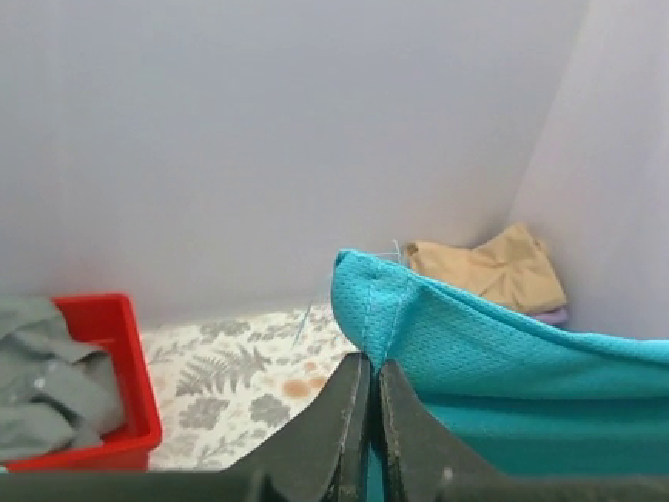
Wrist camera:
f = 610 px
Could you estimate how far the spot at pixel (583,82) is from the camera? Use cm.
104 centimeters.
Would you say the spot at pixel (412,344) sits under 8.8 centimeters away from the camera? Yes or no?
No.
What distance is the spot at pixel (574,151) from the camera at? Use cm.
107 centimeters.
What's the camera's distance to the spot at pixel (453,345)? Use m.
0.15 meters.
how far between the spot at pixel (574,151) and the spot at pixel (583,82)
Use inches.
5 inches.
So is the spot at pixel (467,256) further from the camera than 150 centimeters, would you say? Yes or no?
No.
